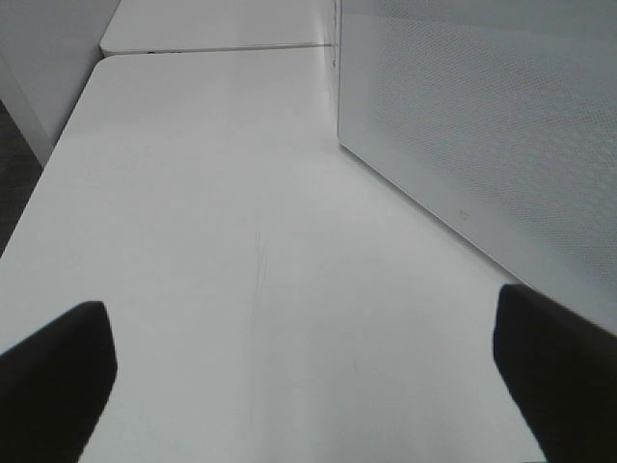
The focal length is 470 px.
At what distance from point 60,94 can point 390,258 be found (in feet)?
1.52

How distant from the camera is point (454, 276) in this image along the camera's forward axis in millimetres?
426

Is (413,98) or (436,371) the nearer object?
(436,371)

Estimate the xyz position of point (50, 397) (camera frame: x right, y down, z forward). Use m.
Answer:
(-0.050, 0.037, 0.094)

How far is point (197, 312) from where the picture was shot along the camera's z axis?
413 millimetres

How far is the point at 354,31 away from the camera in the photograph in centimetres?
42.5

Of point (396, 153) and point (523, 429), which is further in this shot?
point (396, 153)

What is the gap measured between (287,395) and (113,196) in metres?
0.29

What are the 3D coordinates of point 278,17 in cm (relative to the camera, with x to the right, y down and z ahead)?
(-4.6, -30.7, 76.2)

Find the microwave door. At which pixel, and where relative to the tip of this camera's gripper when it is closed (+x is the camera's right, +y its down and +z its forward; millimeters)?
(482, 126), offset (132, -94, 237)

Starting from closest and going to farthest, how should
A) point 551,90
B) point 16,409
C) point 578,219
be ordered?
point 16,409 → point 551,90 → point 578,219

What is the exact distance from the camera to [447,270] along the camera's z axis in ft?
1.41

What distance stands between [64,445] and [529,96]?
31.5 cm

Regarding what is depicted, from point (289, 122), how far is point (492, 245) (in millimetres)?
282

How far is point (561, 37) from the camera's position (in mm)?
277

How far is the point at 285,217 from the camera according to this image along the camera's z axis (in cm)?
48.1

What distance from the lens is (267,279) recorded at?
1.420 feet

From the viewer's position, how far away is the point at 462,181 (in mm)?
406
